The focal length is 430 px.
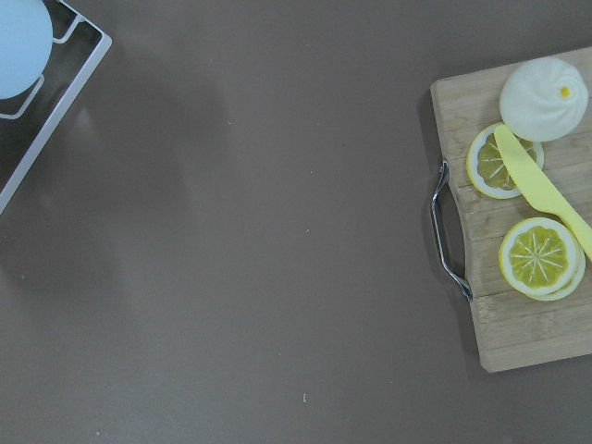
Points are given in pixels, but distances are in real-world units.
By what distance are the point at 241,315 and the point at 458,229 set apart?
0.196m

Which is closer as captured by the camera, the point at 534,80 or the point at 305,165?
the point at 534,80

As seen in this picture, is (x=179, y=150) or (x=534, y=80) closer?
(x=534, y=80)

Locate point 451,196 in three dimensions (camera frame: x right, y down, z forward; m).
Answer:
(0.128, -0.023, 0.354)

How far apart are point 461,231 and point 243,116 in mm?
203

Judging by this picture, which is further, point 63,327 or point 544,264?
point 63,327

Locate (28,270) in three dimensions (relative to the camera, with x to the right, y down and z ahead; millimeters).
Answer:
(-233, 40, 373)

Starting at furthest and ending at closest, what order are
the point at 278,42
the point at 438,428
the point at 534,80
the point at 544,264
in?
1. the point at 438,428
2. the point at 278,42
3. the point at 544,264
4. the point at 534,80

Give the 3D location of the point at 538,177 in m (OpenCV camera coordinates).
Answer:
(0.184, -0.036, 0.326)

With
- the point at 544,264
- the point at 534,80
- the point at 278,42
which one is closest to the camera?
the point at 534,80

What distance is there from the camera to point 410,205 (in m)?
0.357

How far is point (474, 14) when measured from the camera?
341 mm

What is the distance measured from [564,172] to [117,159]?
1.184 feet

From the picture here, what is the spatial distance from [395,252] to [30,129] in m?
0.322

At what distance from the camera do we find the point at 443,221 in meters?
0.356

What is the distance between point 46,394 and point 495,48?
1.583ft

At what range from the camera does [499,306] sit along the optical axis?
1.131ft

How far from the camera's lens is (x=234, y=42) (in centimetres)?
35.0

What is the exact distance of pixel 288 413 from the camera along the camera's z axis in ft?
1.235

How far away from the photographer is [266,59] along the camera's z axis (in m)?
0.350

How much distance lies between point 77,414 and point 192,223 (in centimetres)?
20.3

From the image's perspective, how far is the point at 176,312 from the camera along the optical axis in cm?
37.2

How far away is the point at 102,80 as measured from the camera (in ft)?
1.168
